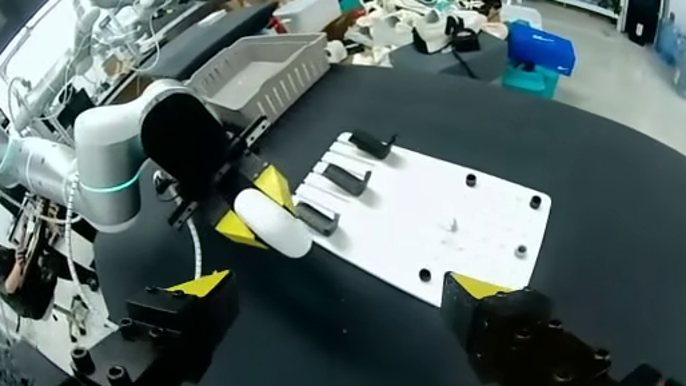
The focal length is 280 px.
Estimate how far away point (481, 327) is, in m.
0.066
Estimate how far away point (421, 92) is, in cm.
43.3
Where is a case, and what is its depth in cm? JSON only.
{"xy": [275, 225], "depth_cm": 16.1}
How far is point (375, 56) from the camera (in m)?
0.953
